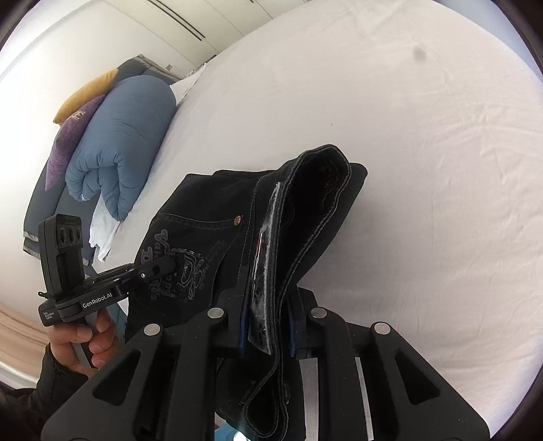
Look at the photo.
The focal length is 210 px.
[request] Find a rolled blue duvet. Give the pixel, then the depth in cm. Answer "absent" if you can't see it.
[reply] (118,145), 65.0 centimeters
